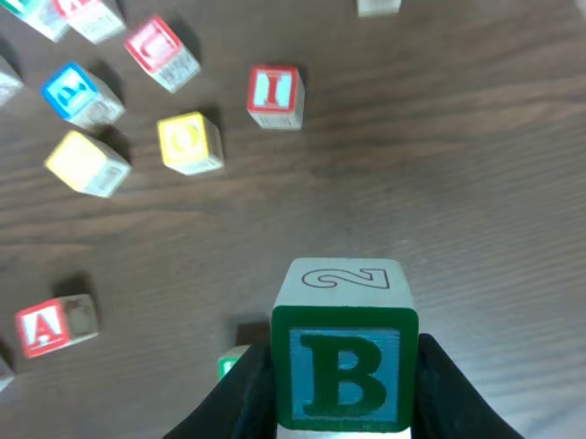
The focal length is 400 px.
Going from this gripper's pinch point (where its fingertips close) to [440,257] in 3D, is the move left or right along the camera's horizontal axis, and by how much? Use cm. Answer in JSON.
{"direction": "right", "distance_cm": 8.8}

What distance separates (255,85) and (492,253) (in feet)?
0.615

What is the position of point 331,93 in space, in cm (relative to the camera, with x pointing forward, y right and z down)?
(27.6, 2.7, -8.8)

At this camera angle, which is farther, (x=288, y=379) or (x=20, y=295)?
(x=20, y=295)

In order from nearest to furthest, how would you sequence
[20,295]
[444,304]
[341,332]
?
[341,332], [444,304], [20,295]

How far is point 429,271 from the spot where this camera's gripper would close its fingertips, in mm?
179

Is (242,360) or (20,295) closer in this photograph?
(242,360)

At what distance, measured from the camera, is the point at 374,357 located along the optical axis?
7.7 cm

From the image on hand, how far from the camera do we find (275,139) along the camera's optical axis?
281 millimetres

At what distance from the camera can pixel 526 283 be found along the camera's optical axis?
242 mm

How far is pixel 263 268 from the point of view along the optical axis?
0.275 meters

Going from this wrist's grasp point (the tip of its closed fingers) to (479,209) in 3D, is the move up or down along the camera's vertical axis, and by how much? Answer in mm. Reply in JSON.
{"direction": "up", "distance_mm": 41}

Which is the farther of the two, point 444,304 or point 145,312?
point 145,312

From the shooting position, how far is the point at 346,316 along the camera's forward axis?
0.253ft

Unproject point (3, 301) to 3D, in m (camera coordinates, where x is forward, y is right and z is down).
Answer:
(0.308, -0.208, 0.060)

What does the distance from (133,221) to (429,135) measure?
0.708 ft

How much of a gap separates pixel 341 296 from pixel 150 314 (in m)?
0.236

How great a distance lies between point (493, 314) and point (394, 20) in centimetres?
21.3

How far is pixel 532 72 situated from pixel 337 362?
0.266 metres

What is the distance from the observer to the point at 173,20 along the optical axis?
303 millimetres

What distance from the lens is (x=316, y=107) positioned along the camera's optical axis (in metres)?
0.277

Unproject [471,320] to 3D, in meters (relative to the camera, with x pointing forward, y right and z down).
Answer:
(0.247, 0.116, 0.066)

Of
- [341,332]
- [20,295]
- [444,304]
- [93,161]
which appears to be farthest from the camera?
[20,295]

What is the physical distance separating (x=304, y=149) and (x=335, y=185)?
34mm

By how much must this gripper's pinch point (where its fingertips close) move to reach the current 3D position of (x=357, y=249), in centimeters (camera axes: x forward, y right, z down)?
(16.9, 3.4, -1.4)

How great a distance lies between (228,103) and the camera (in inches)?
11.41

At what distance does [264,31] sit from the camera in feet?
0.951
